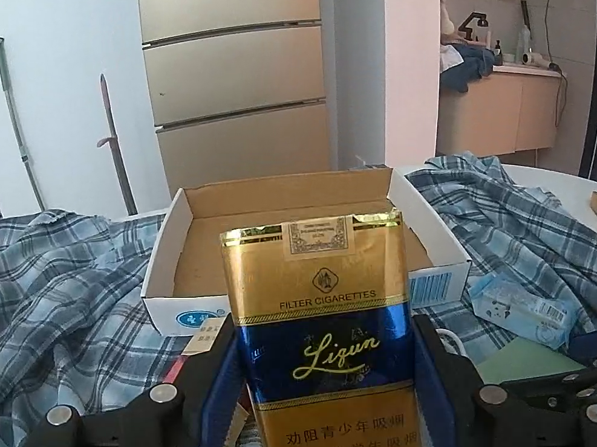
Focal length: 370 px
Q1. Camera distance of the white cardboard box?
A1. 12.0 inches

